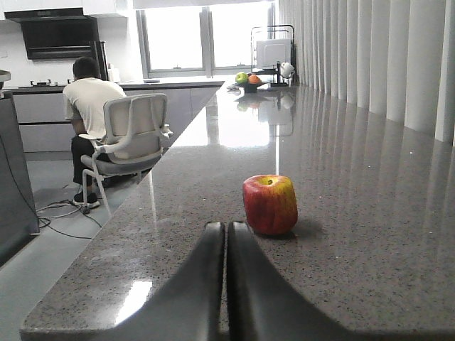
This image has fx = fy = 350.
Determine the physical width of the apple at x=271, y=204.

60 mm

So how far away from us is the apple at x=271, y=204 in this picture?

402 mm

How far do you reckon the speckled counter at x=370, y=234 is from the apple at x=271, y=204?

126 mm

